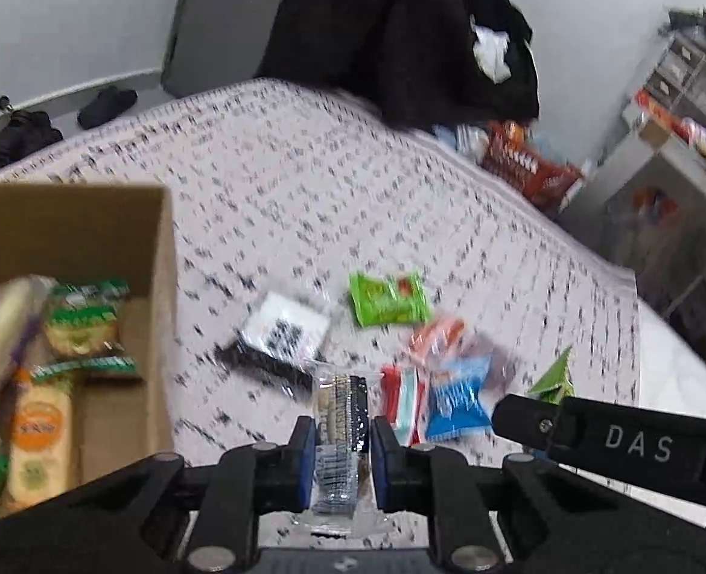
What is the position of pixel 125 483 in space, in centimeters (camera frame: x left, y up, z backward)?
(4.6, -3.9, -7.6)

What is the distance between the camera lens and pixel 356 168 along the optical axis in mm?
505

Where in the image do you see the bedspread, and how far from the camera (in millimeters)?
(288, 171), 458 millimeters

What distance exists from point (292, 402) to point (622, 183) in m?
0.590

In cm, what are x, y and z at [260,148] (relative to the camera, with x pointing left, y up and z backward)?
(10.1, 15.5, -47.4)

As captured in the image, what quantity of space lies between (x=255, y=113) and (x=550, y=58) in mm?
723

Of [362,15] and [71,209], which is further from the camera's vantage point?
[362,15]

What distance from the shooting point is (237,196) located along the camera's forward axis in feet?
1.322

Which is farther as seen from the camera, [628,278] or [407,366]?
[628,278]

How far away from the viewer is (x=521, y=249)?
0.517 metres

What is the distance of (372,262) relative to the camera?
0.402 m

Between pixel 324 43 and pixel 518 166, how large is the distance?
335mm

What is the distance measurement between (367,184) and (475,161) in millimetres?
268

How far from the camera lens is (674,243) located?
753mm

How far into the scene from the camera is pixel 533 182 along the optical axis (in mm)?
619

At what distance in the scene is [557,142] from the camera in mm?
925

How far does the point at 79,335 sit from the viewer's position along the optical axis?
0.746ft

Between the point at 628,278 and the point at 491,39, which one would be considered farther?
the point at 491,39
